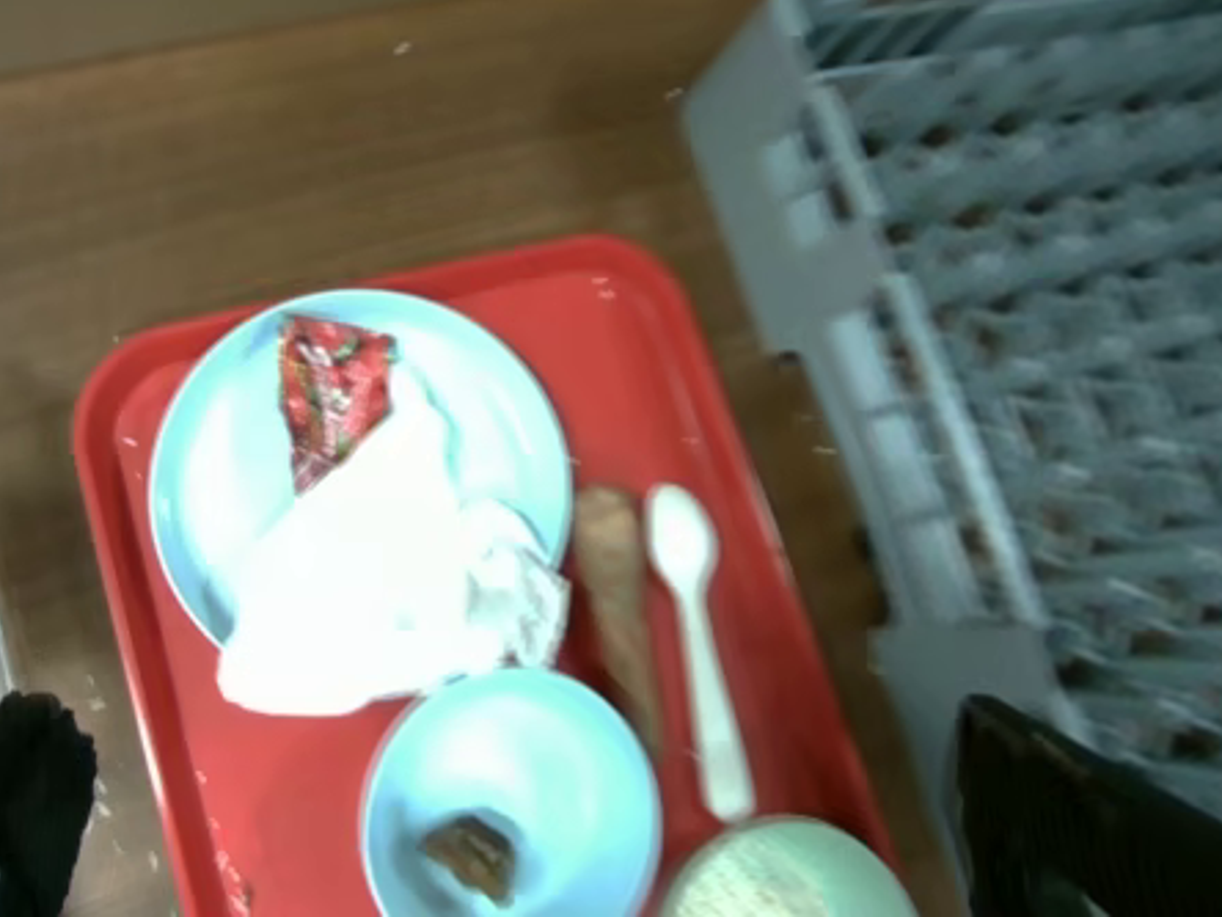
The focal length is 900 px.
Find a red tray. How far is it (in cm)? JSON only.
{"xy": [584, 307], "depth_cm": 45.9}
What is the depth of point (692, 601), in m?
0.43
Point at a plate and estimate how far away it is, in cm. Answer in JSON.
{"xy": [218, 472], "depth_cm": 39.3}
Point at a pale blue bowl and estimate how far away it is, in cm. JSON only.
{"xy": [510, 750], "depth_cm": 38.9}
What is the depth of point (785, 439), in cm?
46.8
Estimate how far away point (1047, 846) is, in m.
0.08
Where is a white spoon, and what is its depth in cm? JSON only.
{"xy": [683, 535], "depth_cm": 43.5}
